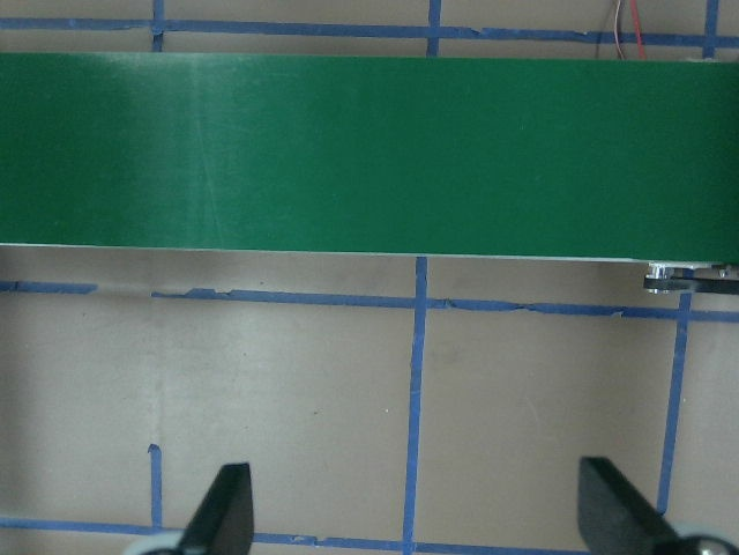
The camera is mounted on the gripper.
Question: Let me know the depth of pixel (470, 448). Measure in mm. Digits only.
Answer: 508

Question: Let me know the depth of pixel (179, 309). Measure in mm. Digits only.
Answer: 504

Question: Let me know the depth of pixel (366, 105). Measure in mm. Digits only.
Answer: 408

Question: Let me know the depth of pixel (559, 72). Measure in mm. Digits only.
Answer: 400

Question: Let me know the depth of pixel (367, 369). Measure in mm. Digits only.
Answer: 504

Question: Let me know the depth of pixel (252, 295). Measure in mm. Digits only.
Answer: 500

